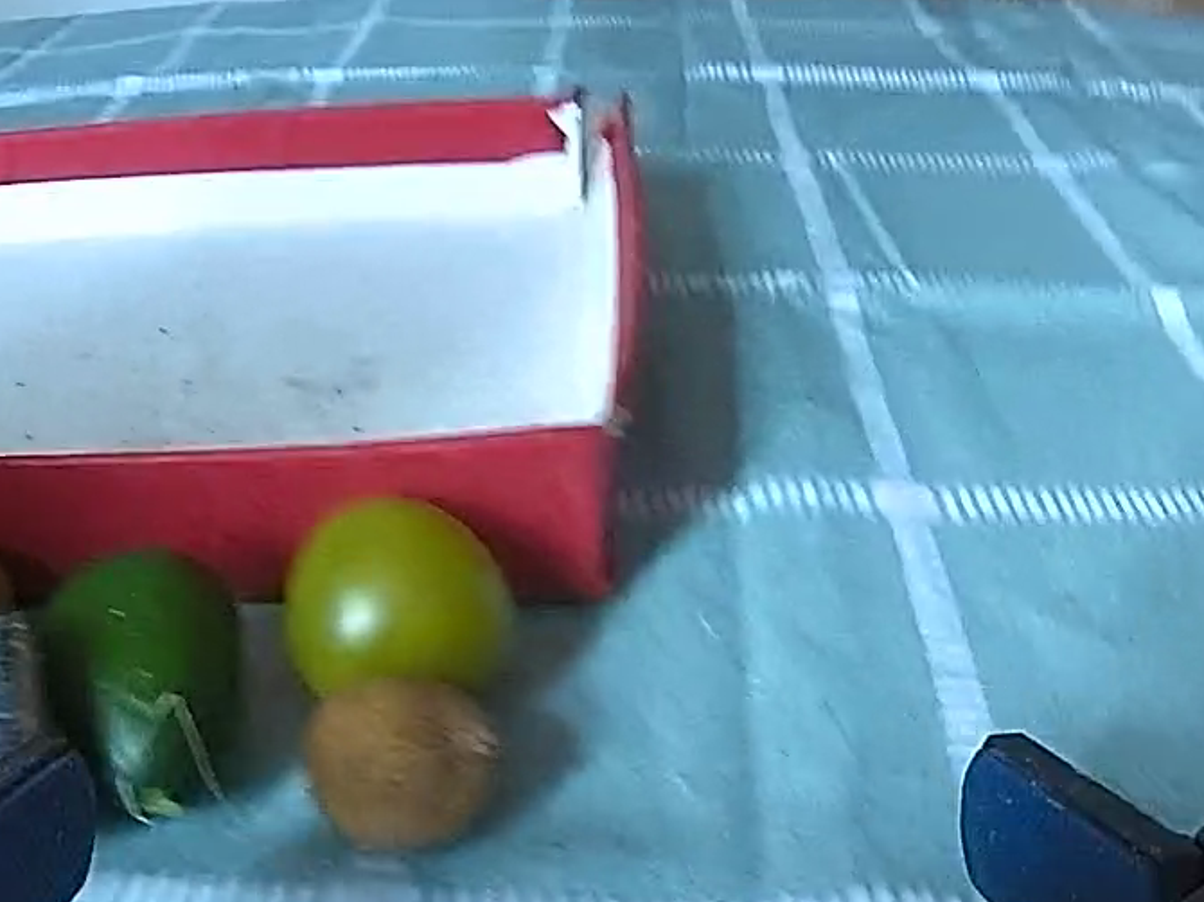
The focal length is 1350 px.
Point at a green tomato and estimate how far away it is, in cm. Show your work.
Pixel: (389, 592)
Edges: (287, 601), (507, 590)
Apparent size = √((507 - 287)² + (601 - 590)²) = 220 px
Real size ≈ 3.3 cm
Distance from the camera = focal length × real size / apparent size = 1350 × 3.3 / 220 = 20.2 cm
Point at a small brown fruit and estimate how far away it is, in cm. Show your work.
Pixel: (399, 760)
Edges: (306, 765), (495, 765)
Apparent size = 495 - 306 = 189 px
Real size ≈ 2.5 cm
Distance from the camera = focal length × real size / apparent size = 1350 × 2.5 / 189 = 17.9 cm
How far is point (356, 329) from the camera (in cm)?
32.4
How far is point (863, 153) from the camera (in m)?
0.435
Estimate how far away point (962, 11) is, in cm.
62.1
